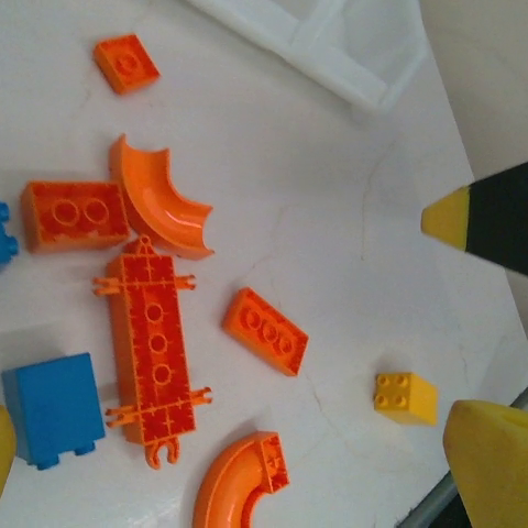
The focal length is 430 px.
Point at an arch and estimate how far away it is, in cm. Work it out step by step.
Location: (240, 484)
Edge pixels: (214, 461), (257, 500)
Size in the image = √((257 − 214)² + (500 − 461)²) = 58 px
Physical size ≈ 3.4 cm
Distance from the camera = focal length × physical size ÷ size in the image = 430 × 3.4 ÷ 58 = 25.2 cm
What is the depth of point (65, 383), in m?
0.185
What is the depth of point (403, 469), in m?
0.357
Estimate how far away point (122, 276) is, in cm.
22.2
